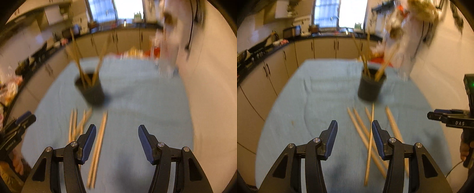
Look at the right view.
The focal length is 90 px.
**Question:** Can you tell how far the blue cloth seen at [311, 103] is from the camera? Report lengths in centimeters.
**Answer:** It's 26.9 centimeters away.

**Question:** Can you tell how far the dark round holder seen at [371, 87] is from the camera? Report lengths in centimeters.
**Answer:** It's 27.1 centimeters away.

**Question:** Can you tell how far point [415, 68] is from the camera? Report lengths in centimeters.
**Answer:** It's 60.6 centimeters away.

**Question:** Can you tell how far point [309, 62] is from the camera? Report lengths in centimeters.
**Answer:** It's 47.9 centimeters away.

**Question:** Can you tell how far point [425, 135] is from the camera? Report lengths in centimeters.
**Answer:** It's 23.5 centimeters away.

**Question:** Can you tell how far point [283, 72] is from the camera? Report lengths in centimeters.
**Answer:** It's 94.7 centimeters away.

